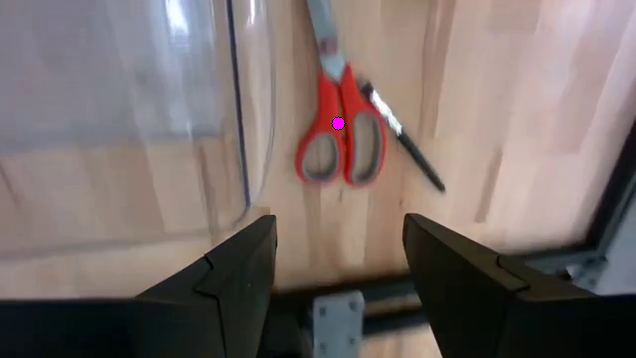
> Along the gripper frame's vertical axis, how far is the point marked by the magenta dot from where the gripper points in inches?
up by 0.3
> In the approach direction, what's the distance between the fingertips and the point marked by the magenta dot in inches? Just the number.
5.9
